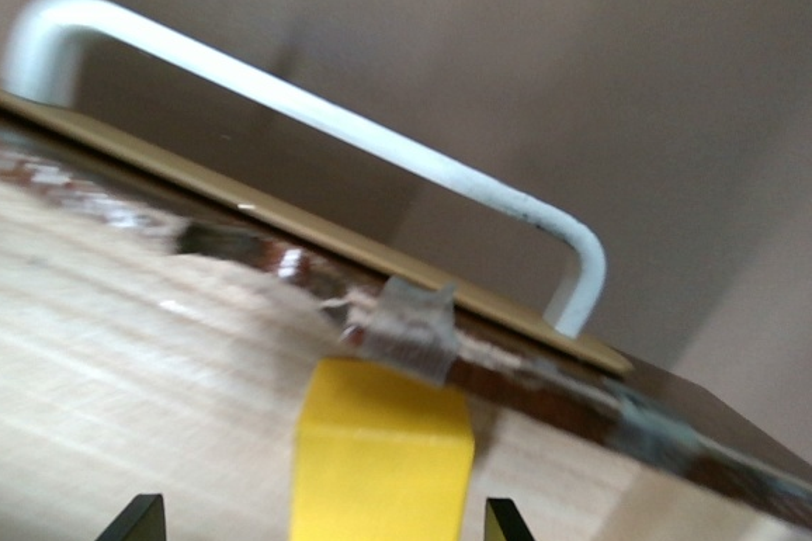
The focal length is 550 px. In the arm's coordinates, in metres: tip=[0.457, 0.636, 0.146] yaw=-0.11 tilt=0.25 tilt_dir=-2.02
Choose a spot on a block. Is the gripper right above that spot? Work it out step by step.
Block: at (385, 444)
Where the gripper would land: (334, 489)
Gap right in the picture ≈ 0.016 m
Gap up in the picture ≈ 0.017 m
Picture right, in the arm's axes = (cos(yaw), sin(yaw)) = (cos(-0.11), sin(-0.11)) = (0.994, -0.110)
Picture up, in the arm's axes = (-sin(yaw), cos(yaw)) = (0.110, 0.994)
Move = gap right × picture right + gap up × picture up = 0.016 × (0.994, -0.110) + 0.017 × (0.110, 0.994) = (0.018, 0.015) m
New position = tip + move = (0.457, 0.636) + (0.018, 0.015) = (0.475, 0.651) m
Length of the move = √(0.018² + 0.015²) = 0.023 m
Lined up (within 0.02 m)? 0.023 ≥ 0.02, so no
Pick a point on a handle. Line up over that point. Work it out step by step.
Handle: at (61, 20)
Where the gripper would land: (334, 489)
Gap right in the picture ≈ -0.064 m
Gap up in the picture ≈ 0.135 m
Picture right, in the arm's axes = (cos(yaw), sin(yaw)) = (cos(-0.11), sin(-0.11)) = (0.994, -0.110)
Picture up, in the arm's axes = (-sin(yaw), cos(yaw)) = (0.110, 0.994)
Move = gap right × picture right + gap up × picture up = -0.064 × (0.994, -0.110) + 0.135 × (0.110, 0.994) = (-0.049, 0.141) m
New position = tip + move = (0.457, 0.636) + (-0.049, 0.141) = (0.408, 0.777) m
Length of the move = √((-0.049)² + 0.141²) = 0.149 m
Lined up before moving (within 0.02 m)? 0.149 ≥ 0.02, so no
